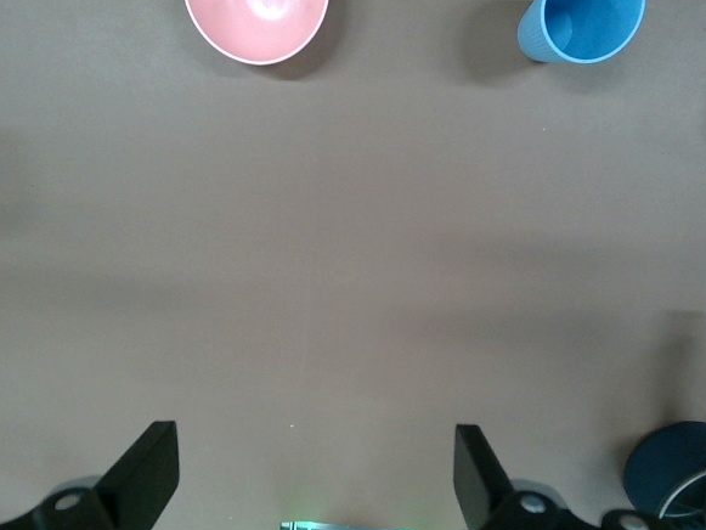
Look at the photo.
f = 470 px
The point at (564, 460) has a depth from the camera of 62.3 centimeters.
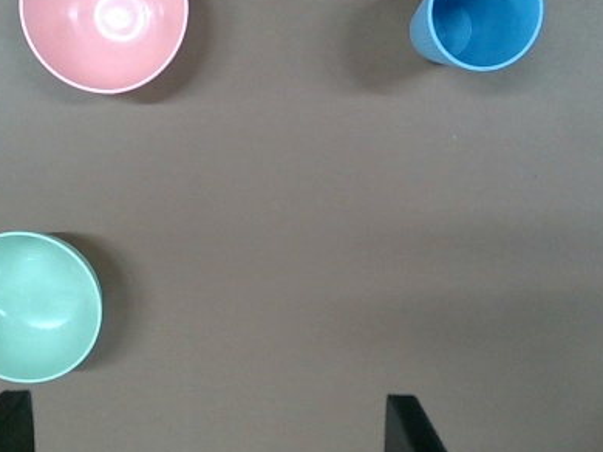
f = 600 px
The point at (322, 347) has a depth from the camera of 58.0 centimeters.
